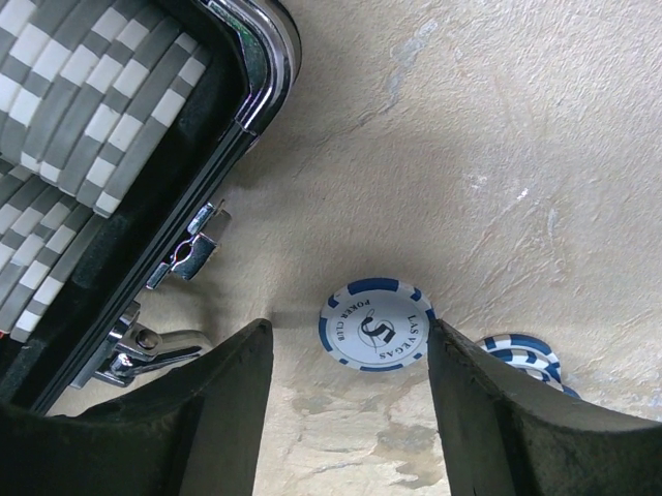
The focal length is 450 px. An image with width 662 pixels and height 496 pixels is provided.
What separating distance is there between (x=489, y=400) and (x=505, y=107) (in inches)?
2.89

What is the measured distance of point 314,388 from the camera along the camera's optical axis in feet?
0.567

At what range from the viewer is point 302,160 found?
12.5 centimetres

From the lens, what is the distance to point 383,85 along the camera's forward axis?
11.3 cm

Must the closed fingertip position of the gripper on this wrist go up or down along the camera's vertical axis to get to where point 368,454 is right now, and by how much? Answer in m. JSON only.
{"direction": "down", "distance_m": 0.062}

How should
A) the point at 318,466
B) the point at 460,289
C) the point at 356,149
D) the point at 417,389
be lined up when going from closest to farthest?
1. the point at 356,149
2. the point at 460,289
3. the point at 417,389
4. the point at 318,466

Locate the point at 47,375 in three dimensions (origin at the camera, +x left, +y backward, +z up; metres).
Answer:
(0.075, -0.121, -0.034)

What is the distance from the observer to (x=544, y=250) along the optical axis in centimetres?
13.5

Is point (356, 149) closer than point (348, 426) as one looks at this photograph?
Yes

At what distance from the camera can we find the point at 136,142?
7.5cm

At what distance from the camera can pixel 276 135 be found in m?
0.121

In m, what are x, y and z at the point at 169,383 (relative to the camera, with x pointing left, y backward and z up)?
(0.032, -0.090, -0.027)

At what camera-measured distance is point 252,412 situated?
0.115 m

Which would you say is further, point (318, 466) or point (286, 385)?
point (318, 466)

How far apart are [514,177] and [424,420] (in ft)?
0.352

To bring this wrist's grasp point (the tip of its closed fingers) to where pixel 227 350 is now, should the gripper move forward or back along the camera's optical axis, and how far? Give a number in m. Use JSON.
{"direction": "back", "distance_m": 0.037}

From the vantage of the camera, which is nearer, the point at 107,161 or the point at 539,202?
the point at 107,161

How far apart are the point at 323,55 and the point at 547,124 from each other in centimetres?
6.1

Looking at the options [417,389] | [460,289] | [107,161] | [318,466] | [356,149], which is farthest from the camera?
[318,466]

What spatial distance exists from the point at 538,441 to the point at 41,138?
89 millimetres

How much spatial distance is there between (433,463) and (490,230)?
0.119 metres

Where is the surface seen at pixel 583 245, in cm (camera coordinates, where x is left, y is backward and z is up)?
(-7.7, -13.3, 0.1)

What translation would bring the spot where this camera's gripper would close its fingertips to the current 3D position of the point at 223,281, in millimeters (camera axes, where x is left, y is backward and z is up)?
(41, 0, 17)

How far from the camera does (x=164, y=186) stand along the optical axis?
0.089 m

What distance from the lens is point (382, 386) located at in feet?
0.560

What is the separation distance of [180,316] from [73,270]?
64 millimetres

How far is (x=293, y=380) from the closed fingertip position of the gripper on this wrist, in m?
0.039
